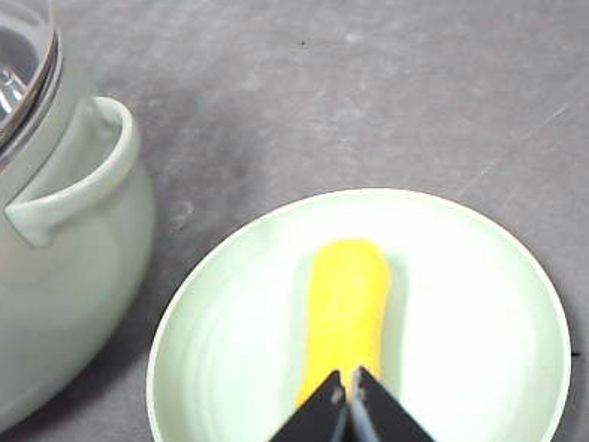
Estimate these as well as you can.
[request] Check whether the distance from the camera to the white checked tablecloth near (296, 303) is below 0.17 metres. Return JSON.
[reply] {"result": null}
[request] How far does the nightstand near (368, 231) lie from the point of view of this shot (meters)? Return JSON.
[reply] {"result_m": null}
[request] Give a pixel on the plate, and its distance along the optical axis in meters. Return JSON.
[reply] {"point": [486, 333], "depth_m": 0.325}
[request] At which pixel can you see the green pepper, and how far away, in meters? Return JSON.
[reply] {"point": null, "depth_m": null}
